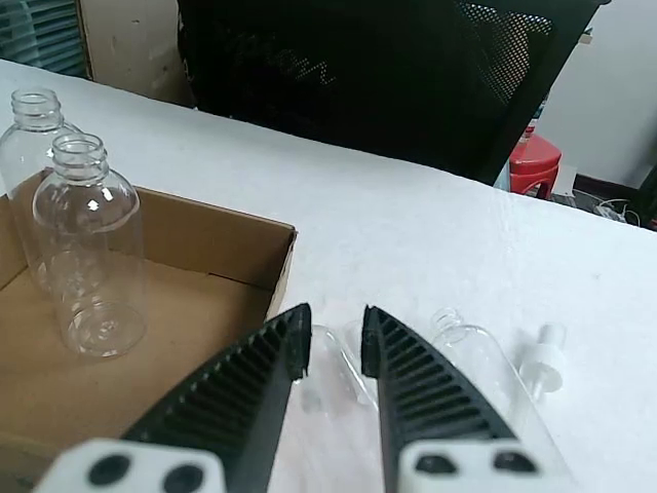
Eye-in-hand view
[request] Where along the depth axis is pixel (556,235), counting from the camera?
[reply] Roughly 42.0 cm from the viewpoint.
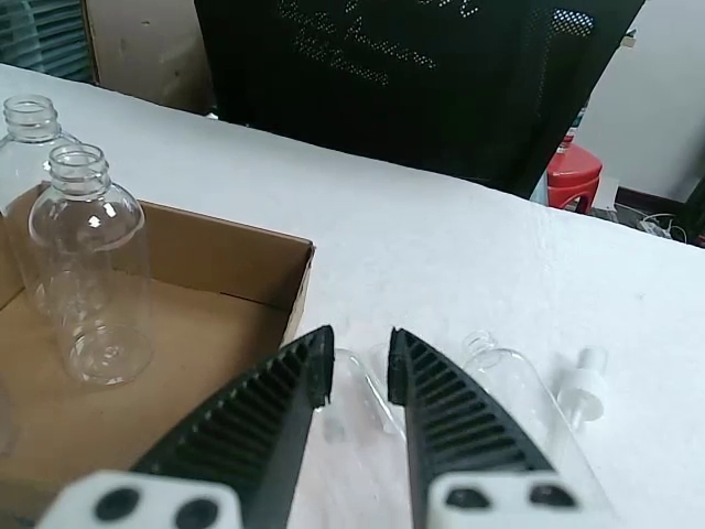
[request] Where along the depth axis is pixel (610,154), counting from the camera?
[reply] Roughly 235.6 cm from the viewpoint.
